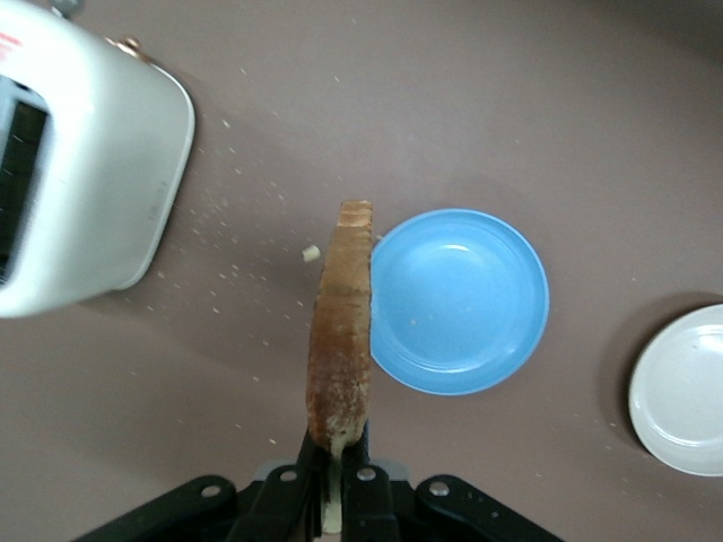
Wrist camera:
| nearest to cam (the bread slice near column 341, row 329|the beige plate near column 681, row 388) | bread slice |
| the bread slice near column 341, row 329 real width (mm) | 19 |
